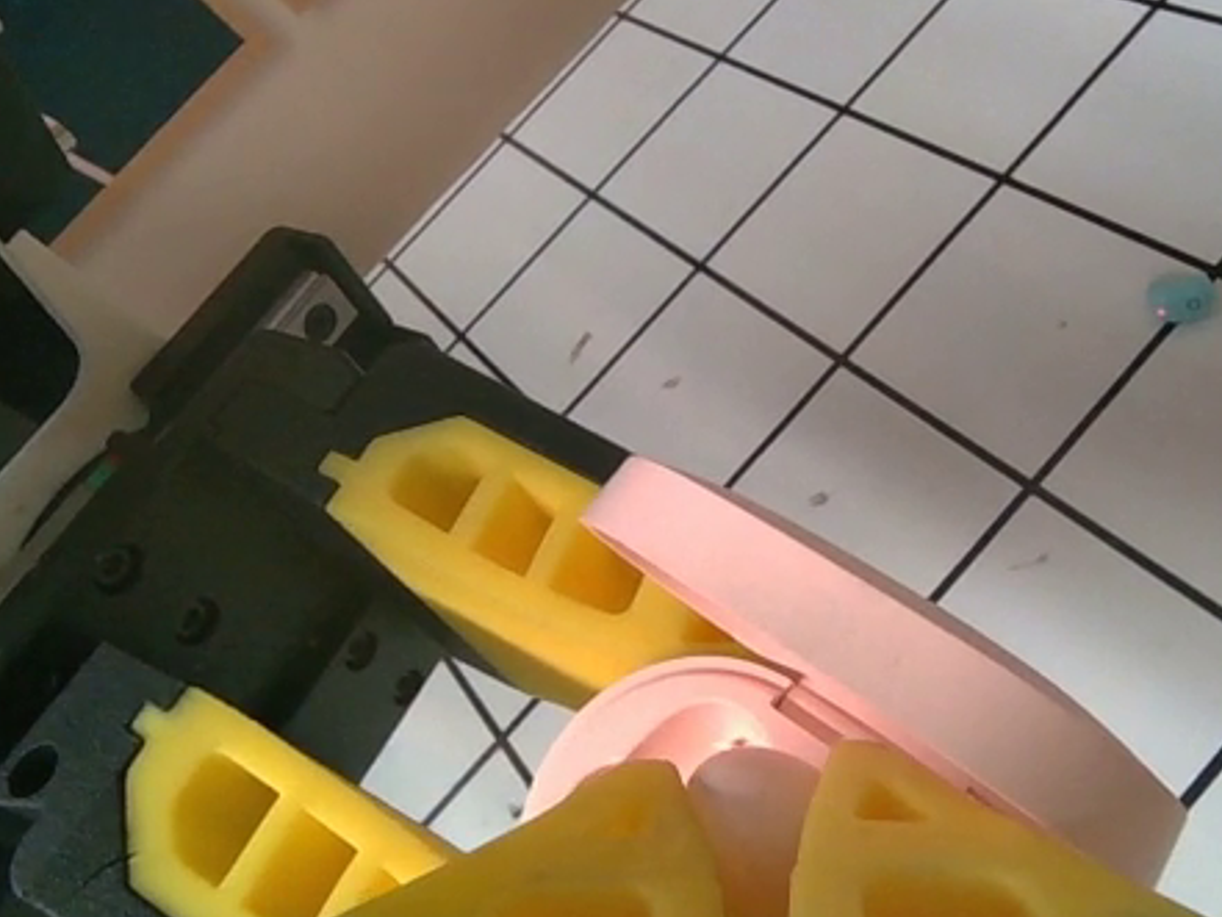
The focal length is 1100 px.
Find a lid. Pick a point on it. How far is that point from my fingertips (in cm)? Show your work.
Where the fingertips would meet: pixel (755, 825), depth ≈ 9.3 cm
Lid: pixel (871, 652), depth ≈ 8.5 cm
Forward = object depth - fingertip depth = 8.5 - 9.3 = -0.8 cm
Right of the fingertips ≈ 0.9 cm
Down from the fingertips ≈ -1.6 cm
Straight-line distance = sqrt(forward^2 + right^2 + down^2) = sqrt((-0.8)^2 + 0.9^2 + (-1.6)^2) = 2.0 cm
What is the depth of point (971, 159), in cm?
46.0
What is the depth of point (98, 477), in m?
0.143
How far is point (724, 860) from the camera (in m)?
0.079
